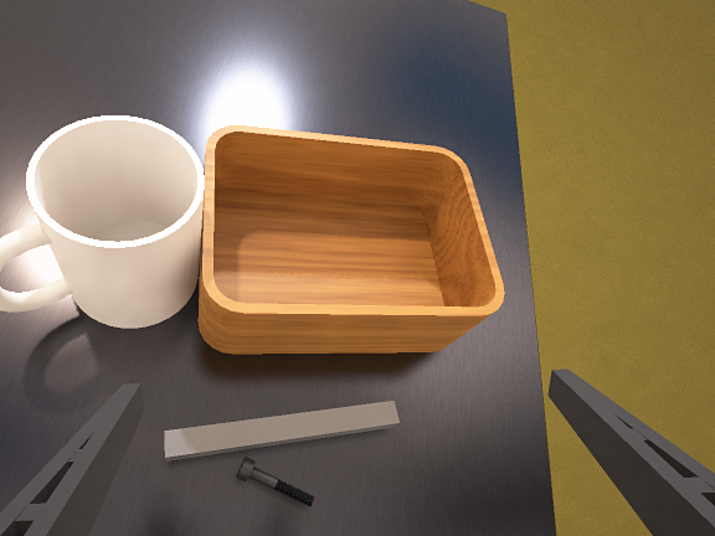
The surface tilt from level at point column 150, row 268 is 90 deg.
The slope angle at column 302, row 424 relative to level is 0 deg.
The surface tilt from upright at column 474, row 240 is 1 deg.
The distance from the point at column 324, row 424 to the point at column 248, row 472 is 4.7 centimetres.
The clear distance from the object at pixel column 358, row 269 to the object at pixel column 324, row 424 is 3.4 centimetres.
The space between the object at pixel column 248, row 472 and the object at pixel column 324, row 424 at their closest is 0.4 centimetres.
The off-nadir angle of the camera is 34 deg.
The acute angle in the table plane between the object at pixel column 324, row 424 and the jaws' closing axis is 8 deg.
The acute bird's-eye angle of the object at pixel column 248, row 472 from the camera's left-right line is 20 deg.
